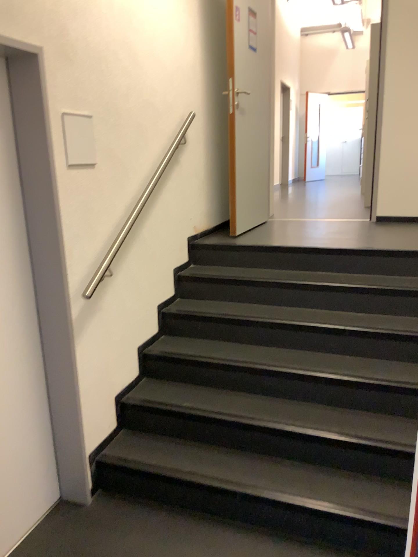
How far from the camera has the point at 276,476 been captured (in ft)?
6.93

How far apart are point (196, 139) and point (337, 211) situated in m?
1.62

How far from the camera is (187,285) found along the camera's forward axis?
10.3ft

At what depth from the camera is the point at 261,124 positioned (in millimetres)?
3549

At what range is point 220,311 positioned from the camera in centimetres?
286

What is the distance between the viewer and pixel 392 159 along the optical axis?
12.6 feet

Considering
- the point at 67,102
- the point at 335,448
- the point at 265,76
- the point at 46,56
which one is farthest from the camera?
the point at 265,76

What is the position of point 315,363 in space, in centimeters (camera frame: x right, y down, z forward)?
(57, 48, 245)

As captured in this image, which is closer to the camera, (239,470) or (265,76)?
(239,470)

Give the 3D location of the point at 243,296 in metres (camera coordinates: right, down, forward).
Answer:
(0.23, 0.15, 2.94)

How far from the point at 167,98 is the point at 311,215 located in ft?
6.03

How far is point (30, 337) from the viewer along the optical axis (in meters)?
2.02

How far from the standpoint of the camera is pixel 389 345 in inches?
97.4

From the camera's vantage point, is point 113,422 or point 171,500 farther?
point 113,422

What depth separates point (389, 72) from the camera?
3.69 m

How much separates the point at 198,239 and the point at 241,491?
1.89 meters

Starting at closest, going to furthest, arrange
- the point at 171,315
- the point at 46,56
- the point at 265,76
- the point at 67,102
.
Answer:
the point at 46,56, the point at 67,102, the point at 171,315, the point at 265,76

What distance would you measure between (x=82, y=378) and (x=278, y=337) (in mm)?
1126

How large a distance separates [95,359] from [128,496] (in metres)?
0.67

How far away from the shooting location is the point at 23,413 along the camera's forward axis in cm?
201

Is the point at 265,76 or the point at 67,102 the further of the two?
the point at 265,76

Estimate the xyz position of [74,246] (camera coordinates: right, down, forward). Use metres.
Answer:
(-0.60, -0.12, 2.08)

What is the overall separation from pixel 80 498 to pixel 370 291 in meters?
1.93
